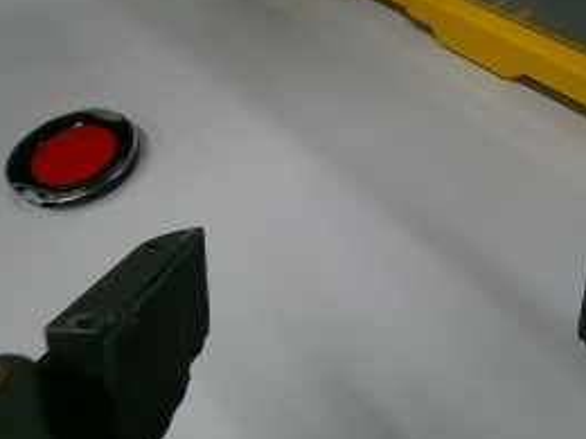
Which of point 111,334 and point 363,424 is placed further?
point 363,424

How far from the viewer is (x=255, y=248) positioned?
211 millimetres

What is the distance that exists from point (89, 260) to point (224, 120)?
0.318ft

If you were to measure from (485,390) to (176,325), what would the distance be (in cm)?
11.9

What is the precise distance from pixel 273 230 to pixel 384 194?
2.03 inches

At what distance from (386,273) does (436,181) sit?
0.05 metres

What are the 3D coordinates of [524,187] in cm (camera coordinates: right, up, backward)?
(10.2, 1.4, -20.7)

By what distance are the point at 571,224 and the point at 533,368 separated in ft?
0.22

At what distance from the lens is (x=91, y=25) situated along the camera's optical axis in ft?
1.13

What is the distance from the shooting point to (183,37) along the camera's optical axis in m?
0.32

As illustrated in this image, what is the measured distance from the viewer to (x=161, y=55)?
12.29 inches

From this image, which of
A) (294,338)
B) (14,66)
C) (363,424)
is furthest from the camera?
(14,66)

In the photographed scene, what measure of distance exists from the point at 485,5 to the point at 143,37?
21.4 cm

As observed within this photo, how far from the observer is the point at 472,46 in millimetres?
261

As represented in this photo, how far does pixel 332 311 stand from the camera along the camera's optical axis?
0.612 feet

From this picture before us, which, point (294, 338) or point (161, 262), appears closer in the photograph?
point (161, 262)

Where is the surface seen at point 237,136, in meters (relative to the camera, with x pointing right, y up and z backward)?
(-0.027, 0.043, -0.255)

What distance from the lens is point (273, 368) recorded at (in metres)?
0.18

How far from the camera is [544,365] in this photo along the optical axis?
0.16 metres

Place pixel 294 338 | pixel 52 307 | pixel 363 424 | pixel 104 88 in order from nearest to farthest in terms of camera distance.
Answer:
pixel 363 424 → pixel 294 338 → pixel 52 307 → pixel 104 88

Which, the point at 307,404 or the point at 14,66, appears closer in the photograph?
the point at 307,404

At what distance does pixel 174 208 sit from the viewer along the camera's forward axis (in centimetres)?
23.1

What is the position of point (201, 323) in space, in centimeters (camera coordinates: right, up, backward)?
(-1.7, -1.9, -9.4)
